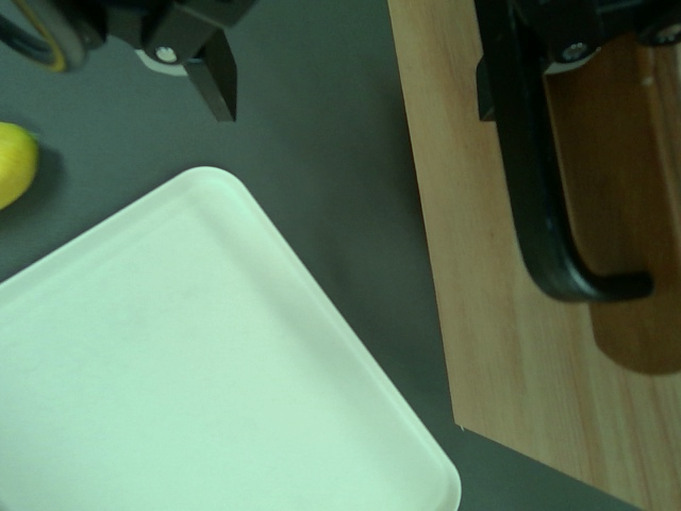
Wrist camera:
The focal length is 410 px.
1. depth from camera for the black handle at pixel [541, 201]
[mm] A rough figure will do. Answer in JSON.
{"estimate_mm": 101}
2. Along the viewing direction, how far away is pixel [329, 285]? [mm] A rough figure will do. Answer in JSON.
{"estimate_mm": 368}
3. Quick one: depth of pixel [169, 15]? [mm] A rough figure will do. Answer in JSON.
{"estimate_mm": 79}
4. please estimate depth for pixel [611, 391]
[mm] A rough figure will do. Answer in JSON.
{"estimate_mm": 143}
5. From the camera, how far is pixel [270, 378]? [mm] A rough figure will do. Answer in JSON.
{"estimate_mm": 337}
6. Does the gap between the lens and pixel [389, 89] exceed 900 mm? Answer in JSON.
{"estimate": false}
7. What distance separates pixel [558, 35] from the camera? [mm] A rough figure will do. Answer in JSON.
{"estimate_mm": 89}
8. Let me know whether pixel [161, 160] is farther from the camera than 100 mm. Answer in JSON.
{"estimate": true}
